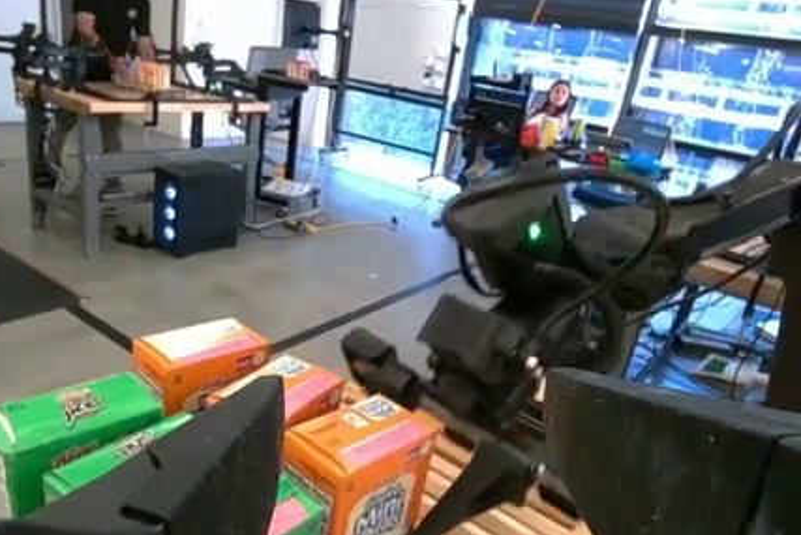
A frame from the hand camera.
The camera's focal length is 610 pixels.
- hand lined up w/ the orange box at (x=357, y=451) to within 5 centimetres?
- No.
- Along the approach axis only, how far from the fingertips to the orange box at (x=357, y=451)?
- About 15.5 centimetres.
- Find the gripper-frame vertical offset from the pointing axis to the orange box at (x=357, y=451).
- Down: 11.7 centimetres.
